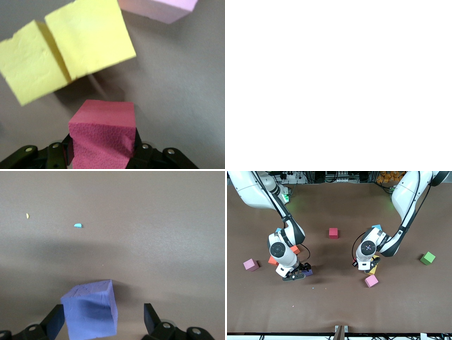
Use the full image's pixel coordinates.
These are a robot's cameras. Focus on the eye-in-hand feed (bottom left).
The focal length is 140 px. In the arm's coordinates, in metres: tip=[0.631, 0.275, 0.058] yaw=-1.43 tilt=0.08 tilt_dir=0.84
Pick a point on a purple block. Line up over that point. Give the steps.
Purple block: pixel (91, 312)
Spot straight below the gripper: (104, 303)
Gap right in the picture ≈ -0.017 m
Gap up in the picture ≈ -0.011 m
Picture right, in the arm's axes = (cos(yaw), sin(yaw)) = (cos(-1.43), sin(-1.43)) = (0.140, -0.990)
Picture up, in the arm's axes = (-sin(yaw), cos(yaw)) = (0.990, 0.140)
Move = gap right × picture right + gap up × picture up = -0.017 × (0.140, -0.990) + (-0.011) × (0.990, 0.140) = (-0.013, 0.015) m
Goal = tip + move = (0.631, 0.275) + (-0.013, 0.015) = (0.618, 0.290) m
Distance to move = √((-0.013)² + 0.015²) = 0.01985 m
Already lined up (within 0.02 m)? 0.01985 < 0.02, so yes
